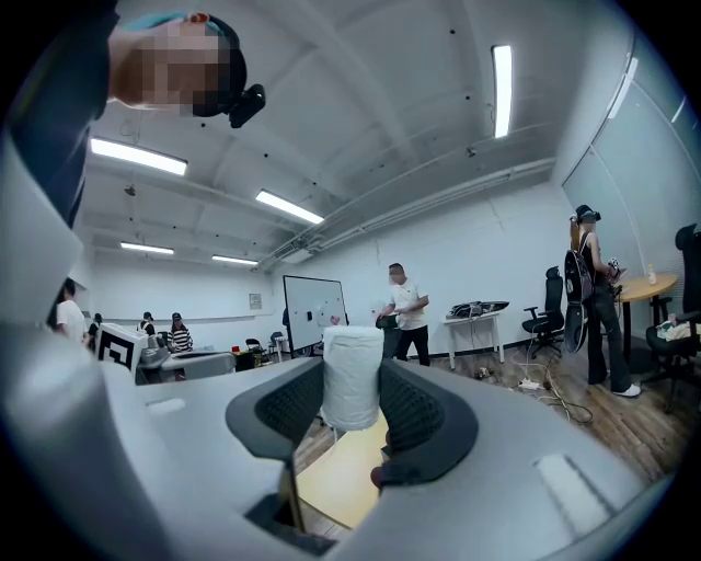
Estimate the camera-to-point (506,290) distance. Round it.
Roughly 2.0m.
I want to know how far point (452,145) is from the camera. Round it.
2.2m, roughly.
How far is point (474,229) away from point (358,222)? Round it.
2.4m
